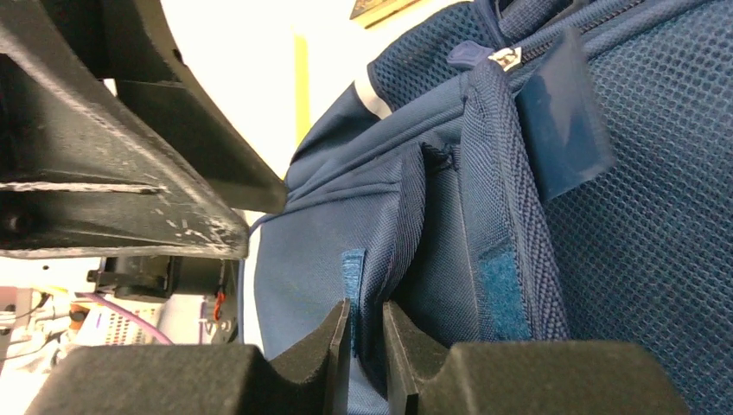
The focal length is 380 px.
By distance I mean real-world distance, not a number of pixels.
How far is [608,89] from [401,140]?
0.302 feet

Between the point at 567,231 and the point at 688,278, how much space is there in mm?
30

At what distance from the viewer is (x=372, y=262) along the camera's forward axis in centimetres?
14.6

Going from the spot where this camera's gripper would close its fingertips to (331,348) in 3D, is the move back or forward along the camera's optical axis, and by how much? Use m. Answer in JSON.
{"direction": "back", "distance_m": 0.060}

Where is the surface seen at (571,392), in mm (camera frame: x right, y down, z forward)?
(16, 15, 31)

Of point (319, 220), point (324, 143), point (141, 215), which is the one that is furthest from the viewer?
point (324, 143)

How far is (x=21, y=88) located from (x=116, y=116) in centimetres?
2.8

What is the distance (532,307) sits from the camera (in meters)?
0.089

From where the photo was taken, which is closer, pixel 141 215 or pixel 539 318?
pixel 539 318

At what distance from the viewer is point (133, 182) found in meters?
0.123

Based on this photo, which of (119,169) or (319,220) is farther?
(319,220)

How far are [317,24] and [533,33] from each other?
340 mm

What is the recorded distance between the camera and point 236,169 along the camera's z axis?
170 mm

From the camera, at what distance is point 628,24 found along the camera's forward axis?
0.110 meters

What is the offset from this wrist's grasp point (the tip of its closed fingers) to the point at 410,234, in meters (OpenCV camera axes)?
(0.017, -0.027, 0.003)

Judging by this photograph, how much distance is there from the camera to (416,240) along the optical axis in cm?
15.0

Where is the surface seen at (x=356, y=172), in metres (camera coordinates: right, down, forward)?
(-0.009, -0.021, 0.203)

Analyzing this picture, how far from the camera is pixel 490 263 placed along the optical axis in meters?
0.109

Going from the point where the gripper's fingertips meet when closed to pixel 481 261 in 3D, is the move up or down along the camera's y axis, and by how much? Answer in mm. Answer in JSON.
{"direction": "up", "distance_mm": 21}

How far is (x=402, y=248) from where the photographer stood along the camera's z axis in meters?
0.147

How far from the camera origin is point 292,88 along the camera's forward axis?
1.469 feet

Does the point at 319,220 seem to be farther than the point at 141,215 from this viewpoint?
Yes

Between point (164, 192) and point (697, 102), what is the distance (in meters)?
0.157

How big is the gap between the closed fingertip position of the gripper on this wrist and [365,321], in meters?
0.010

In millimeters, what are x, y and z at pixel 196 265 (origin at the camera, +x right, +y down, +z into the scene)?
(-225, 68, 476)

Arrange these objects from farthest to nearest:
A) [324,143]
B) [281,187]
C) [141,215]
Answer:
[324,143] > [281,187] > [141,215]

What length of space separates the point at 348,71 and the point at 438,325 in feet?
0.913
